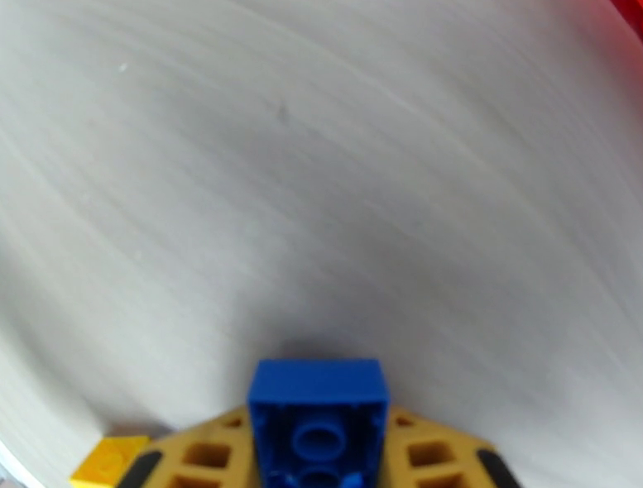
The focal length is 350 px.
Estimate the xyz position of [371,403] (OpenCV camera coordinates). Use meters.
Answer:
(0.011, 0.036, 0.072)

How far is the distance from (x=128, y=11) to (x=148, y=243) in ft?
0.249

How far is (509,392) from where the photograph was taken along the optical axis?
9.1cm

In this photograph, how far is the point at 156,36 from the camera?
0.077 meters

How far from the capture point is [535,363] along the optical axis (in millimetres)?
89

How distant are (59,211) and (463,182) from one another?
4.83 inches

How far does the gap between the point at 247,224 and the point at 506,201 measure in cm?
6.8

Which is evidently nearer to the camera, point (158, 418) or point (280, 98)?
point (280, 98)

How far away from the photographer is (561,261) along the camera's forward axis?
8.3 centimetres

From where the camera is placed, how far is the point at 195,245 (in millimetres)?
88

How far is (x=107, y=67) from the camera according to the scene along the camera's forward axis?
0.079 meters

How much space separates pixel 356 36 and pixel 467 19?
0.107 feet

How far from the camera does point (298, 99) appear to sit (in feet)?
0.261

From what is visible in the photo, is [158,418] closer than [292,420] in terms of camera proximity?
No

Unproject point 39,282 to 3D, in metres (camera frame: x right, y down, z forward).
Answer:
(-0.106, 0.014, 0.094)

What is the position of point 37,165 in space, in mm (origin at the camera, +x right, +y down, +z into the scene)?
(-100, -28, 86)

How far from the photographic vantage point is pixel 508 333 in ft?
0.287

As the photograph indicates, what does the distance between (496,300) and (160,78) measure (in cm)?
11.1

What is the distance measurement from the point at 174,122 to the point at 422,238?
0.071 meters

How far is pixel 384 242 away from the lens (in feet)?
0.278
